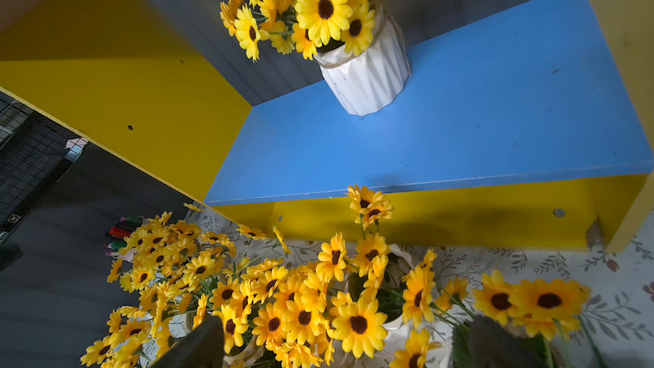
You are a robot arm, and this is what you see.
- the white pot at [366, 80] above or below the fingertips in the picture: above
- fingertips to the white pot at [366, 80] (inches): 9
